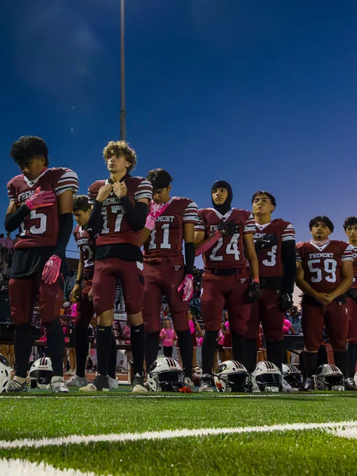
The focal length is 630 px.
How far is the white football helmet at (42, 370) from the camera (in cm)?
648.0
